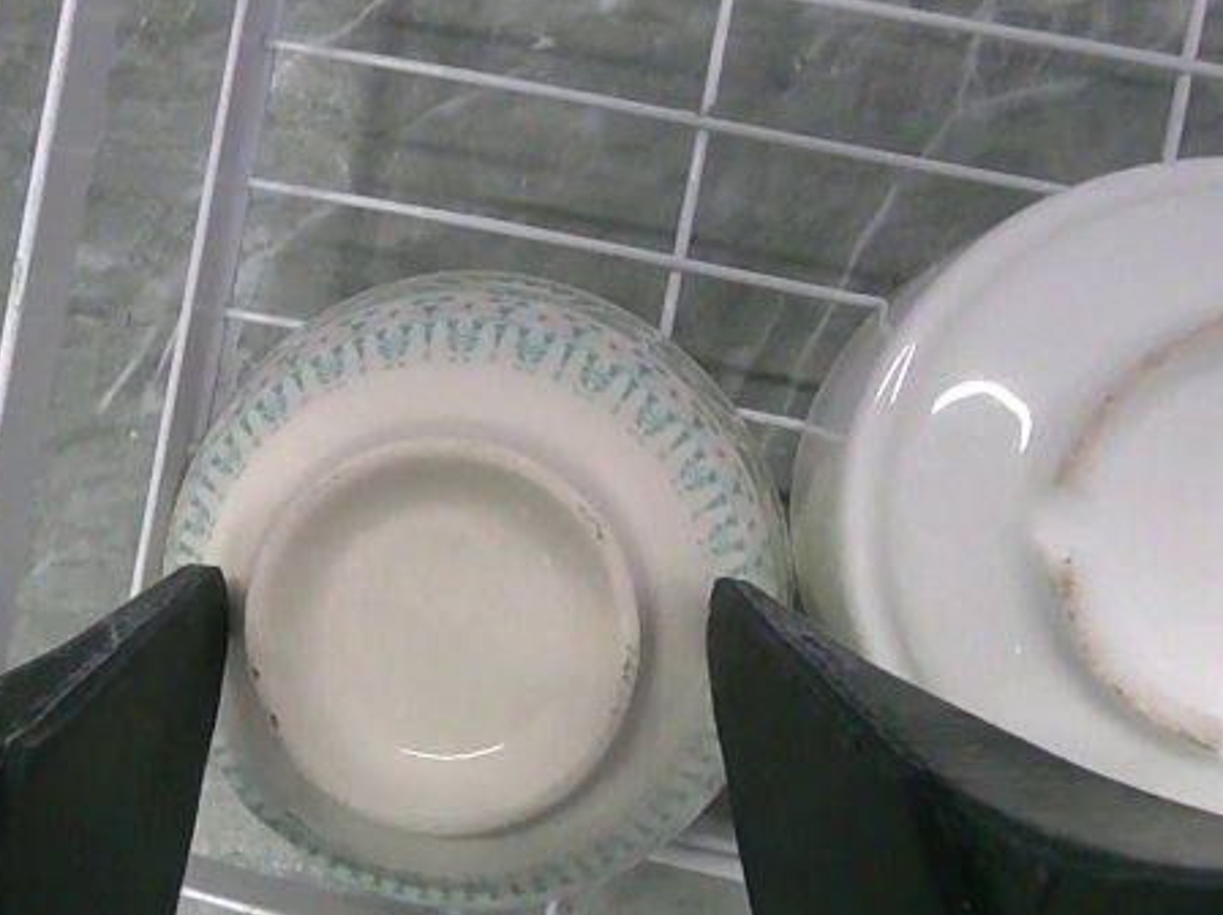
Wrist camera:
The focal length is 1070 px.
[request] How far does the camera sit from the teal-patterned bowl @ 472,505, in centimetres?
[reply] Looks like 13.6 centimetres.
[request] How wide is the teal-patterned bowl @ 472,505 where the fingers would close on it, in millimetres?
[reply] roughly 76 millimetres
